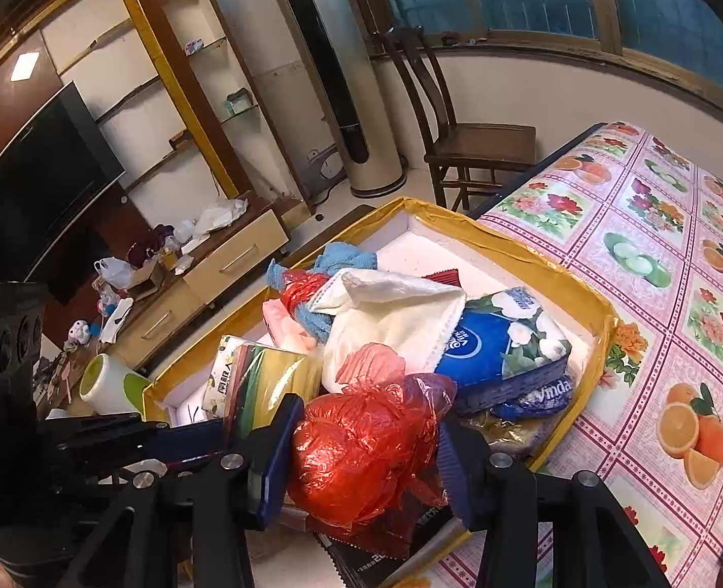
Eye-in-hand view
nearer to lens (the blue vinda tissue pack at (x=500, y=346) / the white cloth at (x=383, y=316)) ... the blue vinda tissue pack
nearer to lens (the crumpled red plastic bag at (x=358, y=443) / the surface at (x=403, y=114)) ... the crumpled red plastic bag at (x=358, y=443)
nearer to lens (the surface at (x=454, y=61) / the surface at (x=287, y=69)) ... the surface at (x=454, y=61)
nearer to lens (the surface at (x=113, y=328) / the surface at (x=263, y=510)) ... the surface at (x=263, y=510)
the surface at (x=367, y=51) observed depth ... 55.8 inches
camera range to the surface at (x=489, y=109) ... 49.9 inches
